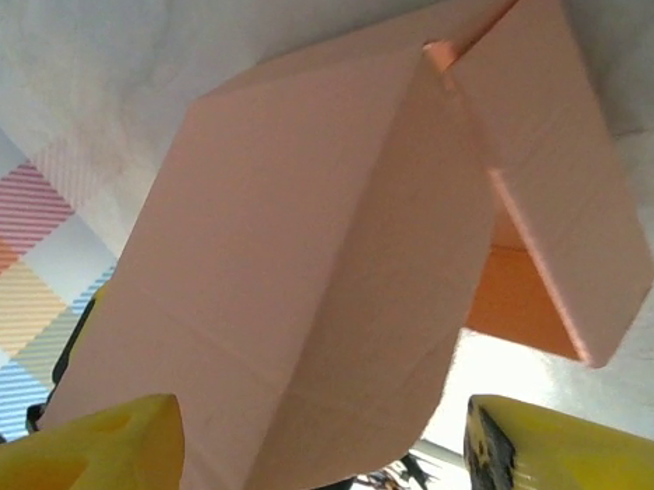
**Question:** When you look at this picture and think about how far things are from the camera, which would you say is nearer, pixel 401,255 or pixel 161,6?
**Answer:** pixel 401,255

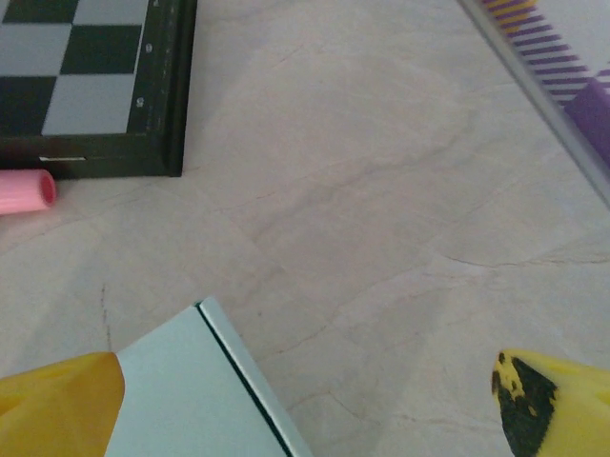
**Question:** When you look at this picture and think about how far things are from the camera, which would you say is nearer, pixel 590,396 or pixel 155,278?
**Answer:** pixel 590,396

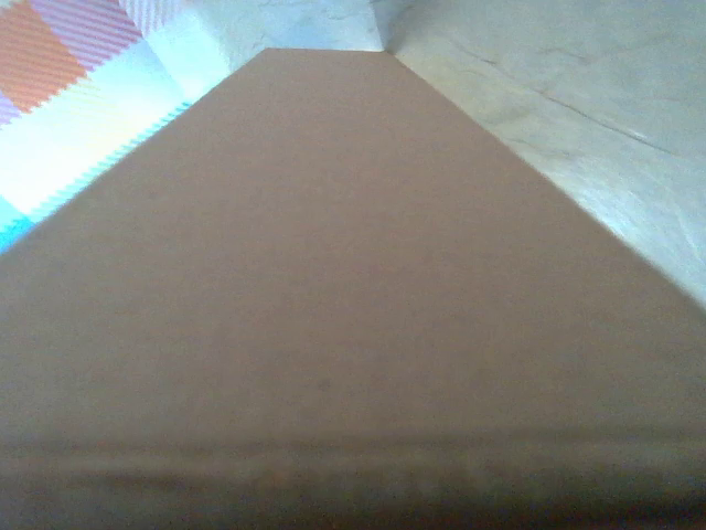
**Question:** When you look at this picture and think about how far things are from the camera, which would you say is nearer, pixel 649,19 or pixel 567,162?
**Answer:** pixel 649,19

